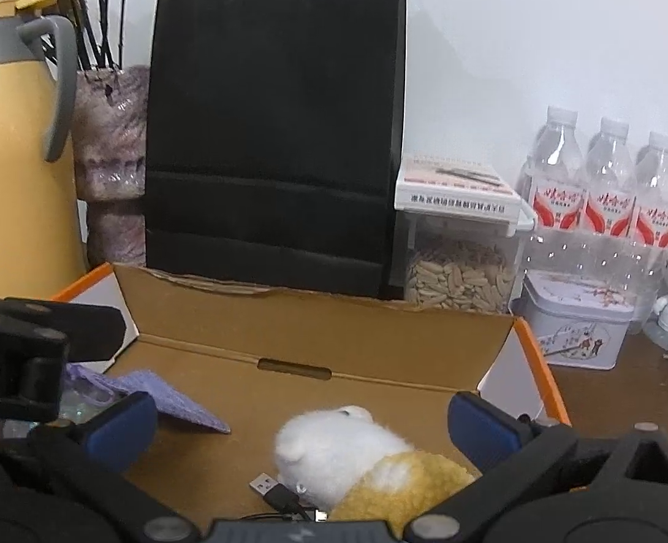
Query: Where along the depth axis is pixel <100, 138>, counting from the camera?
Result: approximately 16.7 in
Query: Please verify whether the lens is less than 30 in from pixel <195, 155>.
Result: yep
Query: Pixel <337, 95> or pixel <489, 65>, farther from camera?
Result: pixel <489, 65>
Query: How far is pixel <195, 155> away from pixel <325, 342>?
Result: approximately 9.0 in
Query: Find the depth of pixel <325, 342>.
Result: approximately 13.5 in
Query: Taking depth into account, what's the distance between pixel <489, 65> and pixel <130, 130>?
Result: approximately 15.3 in
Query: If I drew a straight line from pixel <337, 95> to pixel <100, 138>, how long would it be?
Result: approximately 10.0 in
